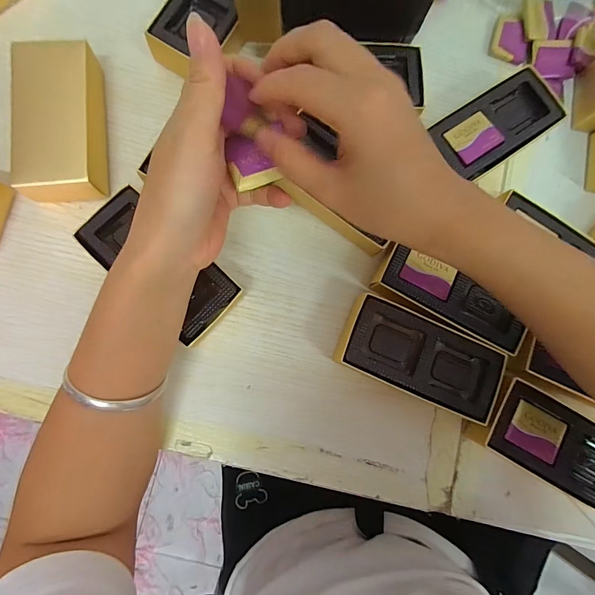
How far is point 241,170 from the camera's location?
0.217 meters

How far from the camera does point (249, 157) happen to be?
21.6 cm

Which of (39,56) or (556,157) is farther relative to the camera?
(556,157)

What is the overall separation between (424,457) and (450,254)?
0.175m

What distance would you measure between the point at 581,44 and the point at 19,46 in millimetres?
465

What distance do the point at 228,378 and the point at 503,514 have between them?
0.236 meters

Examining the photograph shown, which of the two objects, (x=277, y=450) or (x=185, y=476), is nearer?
(x=277, y=450)

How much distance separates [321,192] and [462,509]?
0.263m

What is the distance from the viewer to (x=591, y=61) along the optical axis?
326 millimetres

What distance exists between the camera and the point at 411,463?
287 millimetres

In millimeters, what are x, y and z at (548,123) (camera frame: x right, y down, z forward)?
(205, -142, 298)

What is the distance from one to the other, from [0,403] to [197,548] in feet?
2.836

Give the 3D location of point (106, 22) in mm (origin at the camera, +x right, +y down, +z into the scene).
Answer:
(-165, -238, 311)

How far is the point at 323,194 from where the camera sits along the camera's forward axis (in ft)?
0.612

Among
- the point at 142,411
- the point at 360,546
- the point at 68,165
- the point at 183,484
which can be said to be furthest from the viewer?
the point at 183,484

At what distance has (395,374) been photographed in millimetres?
268

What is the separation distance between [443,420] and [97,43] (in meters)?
0.424

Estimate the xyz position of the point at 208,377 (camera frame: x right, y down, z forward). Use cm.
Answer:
(-6.8, 6.1, 28.2)

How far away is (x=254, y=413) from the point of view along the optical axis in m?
0.283

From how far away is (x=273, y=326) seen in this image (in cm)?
29.1

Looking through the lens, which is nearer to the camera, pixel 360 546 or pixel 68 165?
pixel 68 165

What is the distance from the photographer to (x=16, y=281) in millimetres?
276

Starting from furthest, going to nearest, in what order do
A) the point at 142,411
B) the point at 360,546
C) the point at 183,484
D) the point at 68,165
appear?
the point at 183,484
the point at 360,546
the point at 68,165
the point at 142,411
